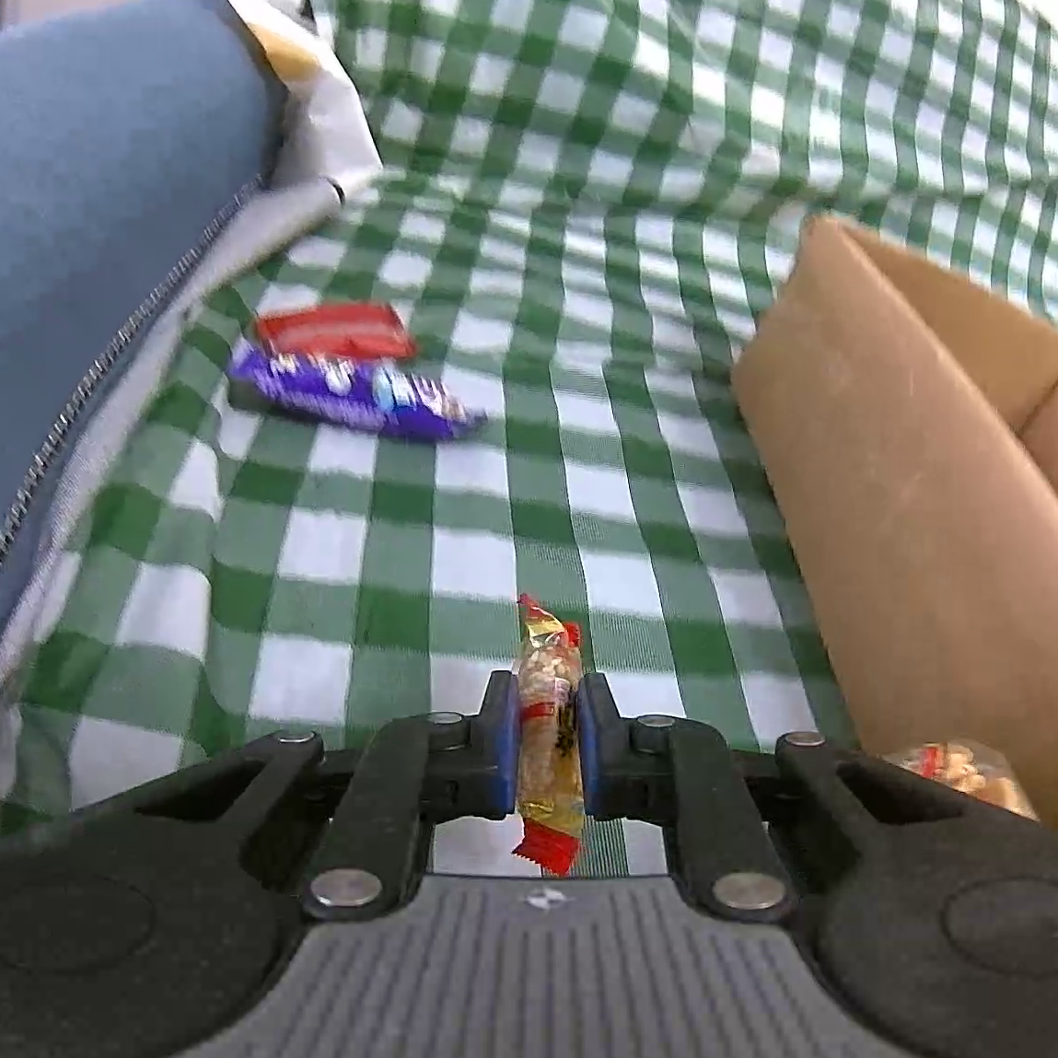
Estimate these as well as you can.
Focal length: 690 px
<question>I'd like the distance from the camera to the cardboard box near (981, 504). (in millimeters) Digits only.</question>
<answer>211</answer>
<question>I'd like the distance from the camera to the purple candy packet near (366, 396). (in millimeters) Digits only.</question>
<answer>291</answer>
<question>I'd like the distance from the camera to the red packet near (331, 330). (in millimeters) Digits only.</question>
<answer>330</answer>
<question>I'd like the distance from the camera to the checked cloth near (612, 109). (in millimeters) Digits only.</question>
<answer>485</answer>
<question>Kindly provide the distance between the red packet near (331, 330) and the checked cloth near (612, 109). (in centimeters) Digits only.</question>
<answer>32.8</answer>
